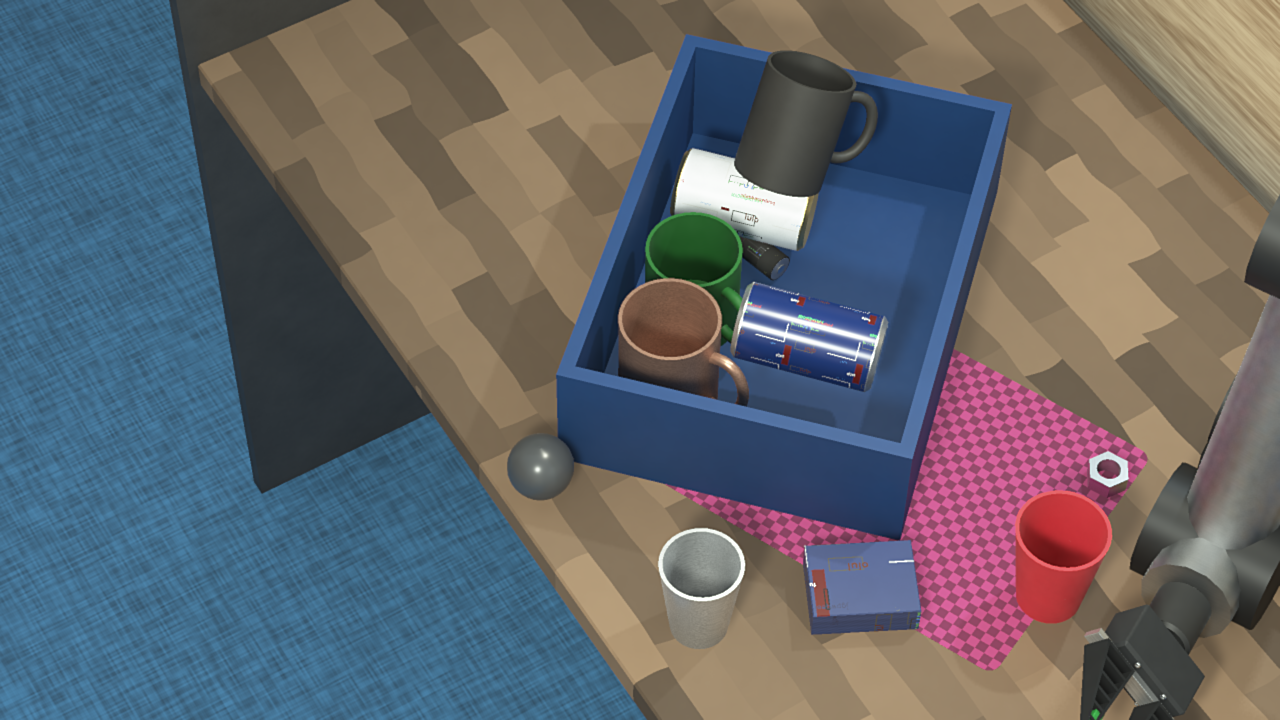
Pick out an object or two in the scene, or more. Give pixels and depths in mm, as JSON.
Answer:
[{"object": "battery", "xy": [765, 258], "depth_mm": 2537}]

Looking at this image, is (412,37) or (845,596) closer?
(845,596)

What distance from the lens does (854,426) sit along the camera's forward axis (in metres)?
2.46

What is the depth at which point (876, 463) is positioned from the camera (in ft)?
7.58

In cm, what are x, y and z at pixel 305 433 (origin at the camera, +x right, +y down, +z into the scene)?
(-38.0, 8.4, 323.9)

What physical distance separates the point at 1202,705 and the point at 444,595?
112.4 centimetres

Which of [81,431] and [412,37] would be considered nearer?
[412,37]

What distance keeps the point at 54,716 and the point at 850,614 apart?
3.749ft

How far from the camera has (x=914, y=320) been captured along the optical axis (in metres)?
2.53

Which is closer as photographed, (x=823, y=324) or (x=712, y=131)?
(x=823, y=324)

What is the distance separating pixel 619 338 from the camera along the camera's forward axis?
2.39 meters

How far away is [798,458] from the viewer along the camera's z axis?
233.7 cm

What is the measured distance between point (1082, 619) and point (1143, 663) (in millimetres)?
142

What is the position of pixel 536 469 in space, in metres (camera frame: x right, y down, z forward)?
(-0.086, 0.091, 2.369)

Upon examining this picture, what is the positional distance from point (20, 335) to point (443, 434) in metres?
0.53

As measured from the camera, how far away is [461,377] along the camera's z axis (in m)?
2.49

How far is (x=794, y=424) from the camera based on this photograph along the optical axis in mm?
2313

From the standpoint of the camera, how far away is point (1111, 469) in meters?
2.43
